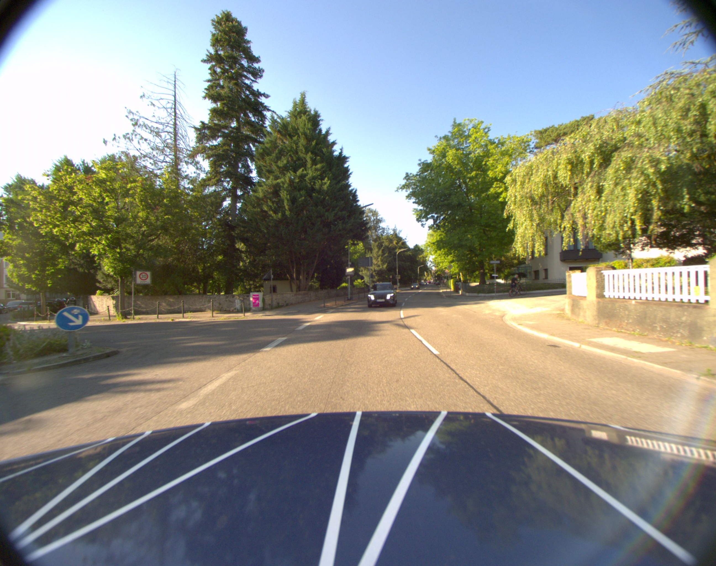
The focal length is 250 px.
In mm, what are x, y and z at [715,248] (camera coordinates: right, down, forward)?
(13371, -1401, 9456)

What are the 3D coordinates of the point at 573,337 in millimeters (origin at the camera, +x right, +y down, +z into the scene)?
(6223, 1483, 7297)

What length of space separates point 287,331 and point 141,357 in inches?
166

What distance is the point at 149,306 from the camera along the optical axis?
64.3ft

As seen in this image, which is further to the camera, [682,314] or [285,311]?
[285,311]

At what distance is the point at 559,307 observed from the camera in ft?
45.8

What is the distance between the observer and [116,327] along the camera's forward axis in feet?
44.8

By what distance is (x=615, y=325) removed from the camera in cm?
696

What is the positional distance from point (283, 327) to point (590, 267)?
966 inches

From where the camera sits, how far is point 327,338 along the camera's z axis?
25.9 ft

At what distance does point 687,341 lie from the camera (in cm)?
534

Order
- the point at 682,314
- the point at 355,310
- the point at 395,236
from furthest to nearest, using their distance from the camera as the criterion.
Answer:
the point at 395,236
the point at 355,310
the point at 682,314

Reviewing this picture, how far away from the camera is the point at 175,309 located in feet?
50.6

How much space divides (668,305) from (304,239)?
20.0 metres

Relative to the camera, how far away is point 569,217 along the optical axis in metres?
7.49

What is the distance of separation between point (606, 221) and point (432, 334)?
523 centimetres

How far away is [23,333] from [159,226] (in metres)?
9.64

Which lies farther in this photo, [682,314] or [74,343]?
[74,343]

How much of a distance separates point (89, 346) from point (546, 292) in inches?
1112

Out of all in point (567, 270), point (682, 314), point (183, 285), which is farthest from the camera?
point (567, 270)

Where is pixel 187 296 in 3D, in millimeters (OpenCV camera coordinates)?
(-12905, 773, 18873)

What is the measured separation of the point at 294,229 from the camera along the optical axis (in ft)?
59.0

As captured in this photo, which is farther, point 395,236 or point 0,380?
point 395,236
